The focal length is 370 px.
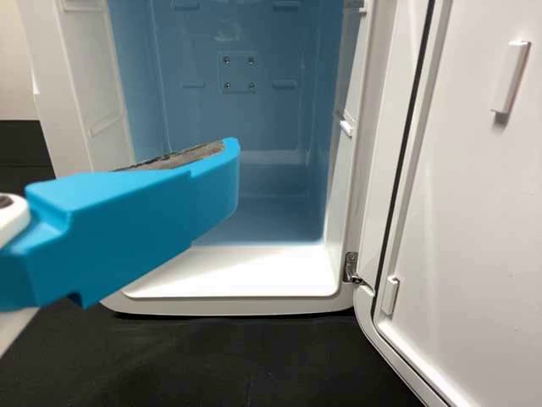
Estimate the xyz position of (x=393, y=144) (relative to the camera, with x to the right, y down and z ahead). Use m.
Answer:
(0.090, -0.043, 0.265)

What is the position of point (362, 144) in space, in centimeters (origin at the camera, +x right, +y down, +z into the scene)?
(7.5, -4.7, 29.2)

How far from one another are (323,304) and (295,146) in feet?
0.760

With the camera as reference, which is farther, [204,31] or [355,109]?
[204,31]

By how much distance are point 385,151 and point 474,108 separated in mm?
72

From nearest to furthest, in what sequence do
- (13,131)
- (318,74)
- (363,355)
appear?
1. (363,355)
2. (318,74)
3. (13,131)

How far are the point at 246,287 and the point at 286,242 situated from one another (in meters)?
0.089

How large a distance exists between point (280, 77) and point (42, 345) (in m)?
0.391

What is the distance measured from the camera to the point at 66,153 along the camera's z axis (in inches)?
12.27

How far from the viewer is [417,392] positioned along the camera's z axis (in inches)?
11.55

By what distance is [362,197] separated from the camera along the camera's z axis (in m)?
0.311

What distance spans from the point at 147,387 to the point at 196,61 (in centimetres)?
36.2

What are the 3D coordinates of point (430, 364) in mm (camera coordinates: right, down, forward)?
(123, 121, 281)

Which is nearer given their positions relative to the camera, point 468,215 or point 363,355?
point 468,215

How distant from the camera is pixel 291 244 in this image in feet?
1.433

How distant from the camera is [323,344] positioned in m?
0.346

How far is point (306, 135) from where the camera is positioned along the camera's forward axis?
1.652 feet

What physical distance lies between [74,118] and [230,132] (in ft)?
0.763

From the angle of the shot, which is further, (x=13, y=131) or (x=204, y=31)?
(x=13, y=131)

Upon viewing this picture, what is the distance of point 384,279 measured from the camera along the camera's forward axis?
0.302 metres

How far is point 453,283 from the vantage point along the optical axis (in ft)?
0.809

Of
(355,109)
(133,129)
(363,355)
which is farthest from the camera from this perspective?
(133,129)

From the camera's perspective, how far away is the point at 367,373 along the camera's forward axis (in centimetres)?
31.9
